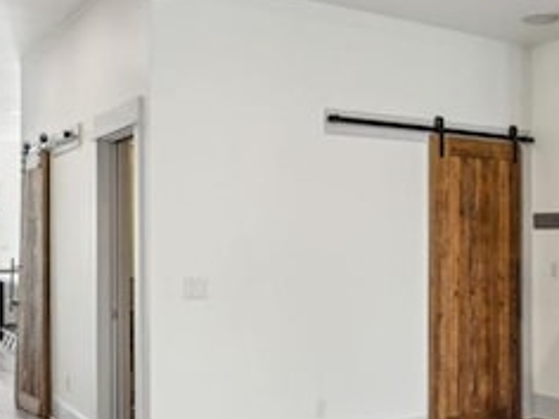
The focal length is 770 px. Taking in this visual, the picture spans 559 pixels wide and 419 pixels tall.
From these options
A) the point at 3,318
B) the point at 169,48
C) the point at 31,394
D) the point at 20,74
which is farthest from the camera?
the point at 3,318

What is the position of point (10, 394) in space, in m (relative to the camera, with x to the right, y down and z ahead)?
(-2.32, 1.67, 7.67)

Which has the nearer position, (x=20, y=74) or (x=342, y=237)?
(x=342, y=237)

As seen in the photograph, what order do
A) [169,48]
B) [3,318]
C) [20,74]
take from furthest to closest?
[3,318] → [20,74] → [169,48]

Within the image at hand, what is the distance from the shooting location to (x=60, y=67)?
642 centimetres

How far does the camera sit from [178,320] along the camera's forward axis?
15.0 ft

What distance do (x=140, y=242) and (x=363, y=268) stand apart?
4.73ft

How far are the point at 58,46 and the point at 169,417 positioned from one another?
329 cm

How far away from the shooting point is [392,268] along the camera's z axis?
5.28 metres

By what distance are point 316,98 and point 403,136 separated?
28.7 inches

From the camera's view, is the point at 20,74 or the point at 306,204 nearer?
the point at 306,204

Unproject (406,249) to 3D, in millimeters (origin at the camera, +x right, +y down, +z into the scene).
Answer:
(897, 284, 5335)

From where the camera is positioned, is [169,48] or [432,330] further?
[432,330]

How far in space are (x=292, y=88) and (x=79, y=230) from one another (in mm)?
1960

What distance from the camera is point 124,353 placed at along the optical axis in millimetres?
5430

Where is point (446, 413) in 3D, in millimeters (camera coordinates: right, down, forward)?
(1205, 1473, 5412)

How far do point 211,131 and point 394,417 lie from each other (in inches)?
89.9

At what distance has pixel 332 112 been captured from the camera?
5.05 meters

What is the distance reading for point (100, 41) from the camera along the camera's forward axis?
17.7 feet

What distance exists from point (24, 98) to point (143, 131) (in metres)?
3.48

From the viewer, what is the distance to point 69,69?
6146 mm

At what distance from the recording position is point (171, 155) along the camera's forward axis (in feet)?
15.0

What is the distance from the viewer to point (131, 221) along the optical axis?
5.48m
